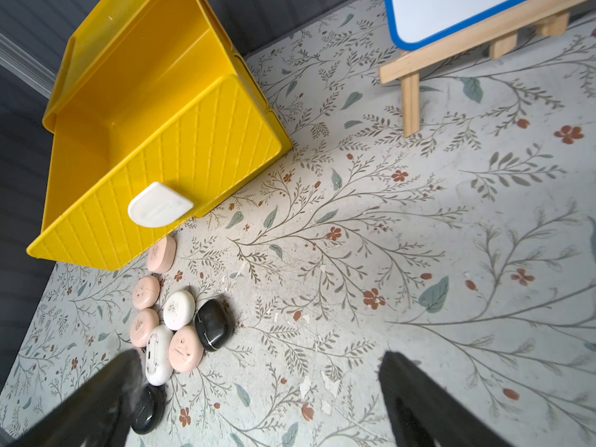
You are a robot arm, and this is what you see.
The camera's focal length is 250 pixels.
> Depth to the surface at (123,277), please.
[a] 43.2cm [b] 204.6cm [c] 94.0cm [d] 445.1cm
a
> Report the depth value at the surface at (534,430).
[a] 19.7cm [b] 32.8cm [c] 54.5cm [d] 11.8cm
a
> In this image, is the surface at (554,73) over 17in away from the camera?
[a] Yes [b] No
b
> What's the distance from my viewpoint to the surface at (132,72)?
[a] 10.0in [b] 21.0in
a
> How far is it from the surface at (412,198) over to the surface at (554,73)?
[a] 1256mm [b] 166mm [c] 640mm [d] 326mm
b
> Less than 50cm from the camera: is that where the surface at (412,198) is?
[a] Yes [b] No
a
